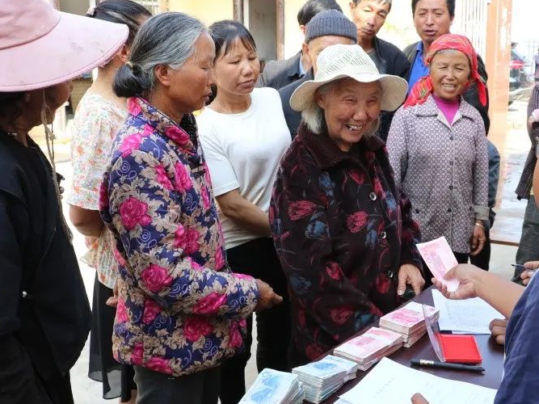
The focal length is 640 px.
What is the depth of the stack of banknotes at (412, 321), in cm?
201.6
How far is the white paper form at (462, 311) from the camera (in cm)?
222.1
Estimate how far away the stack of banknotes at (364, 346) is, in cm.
186.9
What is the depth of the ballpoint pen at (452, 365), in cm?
182.8
